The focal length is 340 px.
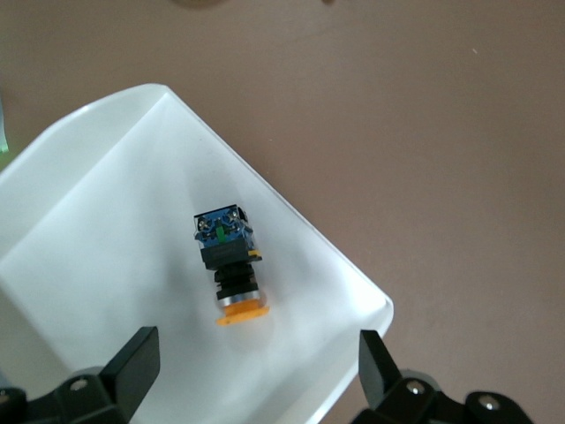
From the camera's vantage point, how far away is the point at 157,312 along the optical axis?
26.7cm

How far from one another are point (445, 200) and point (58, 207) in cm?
43.1

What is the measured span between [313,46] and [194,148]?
0.313 metres

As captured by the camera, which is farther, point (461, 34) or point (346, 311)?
point (461, 34)

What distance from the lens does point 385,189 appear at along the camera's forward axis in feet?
1.499

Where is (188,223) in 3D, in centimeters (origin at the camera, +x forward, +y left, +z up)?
(27.1, 7.6, -0.8)

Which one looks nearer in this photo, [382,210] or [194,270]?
[194,270]

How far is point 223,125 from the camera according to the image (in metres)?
0.501

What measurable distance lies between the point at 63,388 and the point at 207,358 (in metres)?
0.165

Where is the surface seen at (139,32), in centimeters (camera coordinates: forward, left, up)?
(54.1, 23.1, 28.9)

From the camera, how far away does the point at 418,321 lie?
1.417 ft

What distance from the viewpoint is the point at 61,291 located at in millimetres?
276

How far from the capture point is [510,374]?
410 millimetres

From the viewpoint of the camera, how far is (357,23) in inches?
19.28

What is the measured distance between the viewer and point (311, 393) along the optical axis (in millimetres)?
227

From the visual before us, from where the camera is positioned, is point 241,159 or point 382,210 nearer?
point 241,159

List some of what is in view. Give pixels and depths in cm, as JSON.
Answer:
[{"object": "button", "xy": [228, 260], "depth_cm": 23.7}, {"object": "drawer floor", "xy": [107, 230], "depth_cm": 27.9}]

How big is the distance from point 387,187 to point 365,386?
1.161 feet
